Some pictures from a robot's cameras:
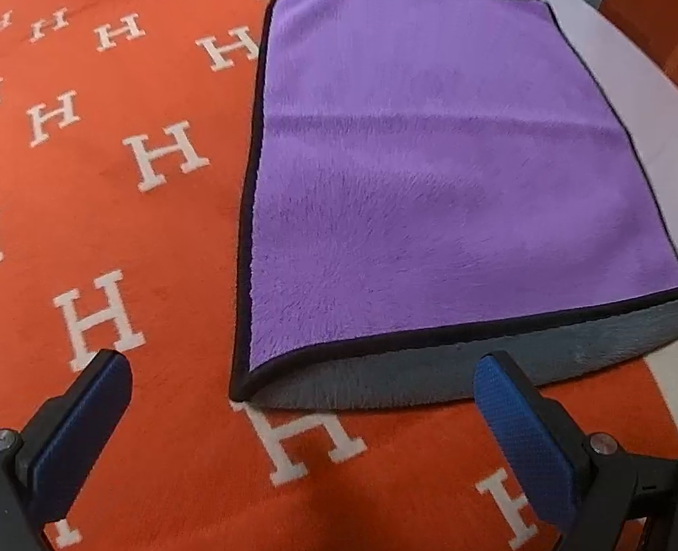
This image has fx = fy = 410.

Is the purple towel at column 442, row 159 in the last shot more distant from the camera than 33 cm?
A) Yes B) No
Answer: B) No
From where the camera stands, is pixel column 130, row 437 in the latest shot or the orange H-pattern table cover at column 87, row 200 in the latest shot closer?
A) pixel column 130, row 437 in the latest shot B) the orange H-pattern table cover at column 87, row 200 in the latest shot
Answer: A) pixel column 130, row 437 in the latest shot
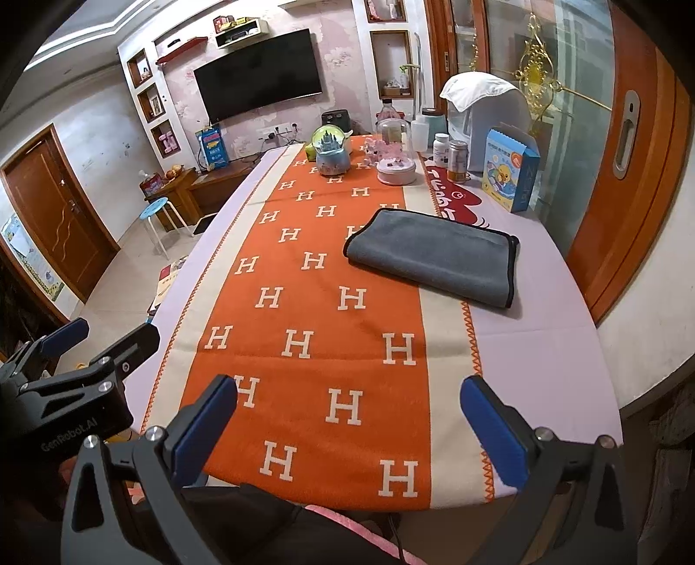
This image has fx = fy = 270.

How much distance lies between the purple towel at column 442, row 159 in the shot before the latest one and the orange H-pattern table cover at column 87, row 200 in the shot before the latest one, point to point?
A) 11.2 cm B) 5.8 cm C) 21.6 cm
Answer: C) 21.6 cm
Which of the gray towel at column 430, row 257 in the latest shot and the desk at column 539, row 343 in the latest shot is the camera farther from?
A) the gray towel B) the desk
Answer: A) the gray towel
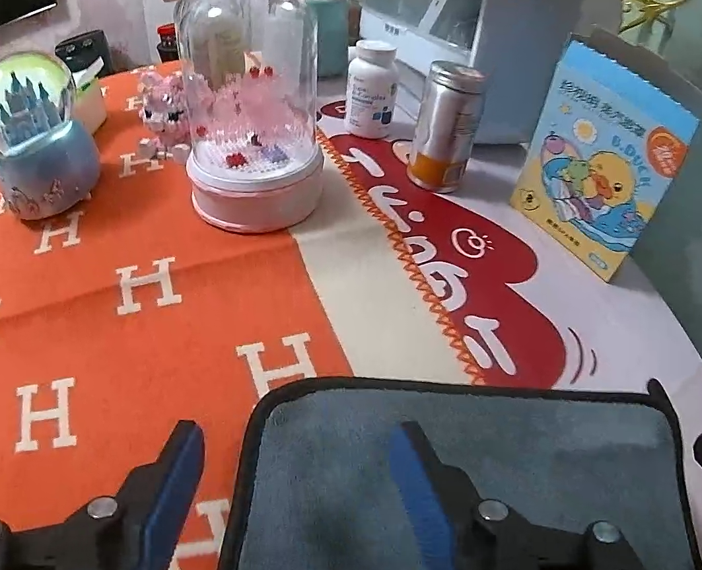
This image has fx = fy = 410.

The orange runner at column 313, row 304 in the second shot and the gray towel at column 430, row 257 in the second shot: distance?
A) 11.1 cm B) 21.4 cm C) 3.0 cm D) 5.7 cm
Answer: B) 21.4 cm
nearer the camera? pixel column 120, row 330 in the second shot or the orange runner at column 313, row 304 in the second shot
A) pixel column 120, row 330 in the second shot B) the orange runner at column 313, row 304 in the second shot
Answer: B) the orange runner at column 313, row 304 in the second shot
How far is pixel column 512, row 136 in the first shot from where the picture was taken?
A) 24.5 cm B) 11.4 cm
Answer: A) 24.5 cm
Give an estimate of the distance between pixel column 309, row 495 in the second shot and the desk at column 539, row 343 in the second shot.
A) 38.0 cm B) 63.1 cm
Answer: A) 38.0 cm
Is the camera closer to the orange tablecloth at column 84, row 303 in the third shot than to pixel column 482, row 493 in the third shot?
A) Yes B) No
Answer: B) No
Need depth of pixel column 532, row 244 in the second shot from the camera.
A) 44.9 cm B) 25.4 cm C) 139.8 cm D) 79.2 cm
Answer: A) 44.9 cm
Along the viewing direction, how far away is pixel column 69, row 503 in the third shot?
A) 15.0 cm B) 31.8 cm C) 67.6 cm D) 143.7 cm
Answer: A) 15.0 cm
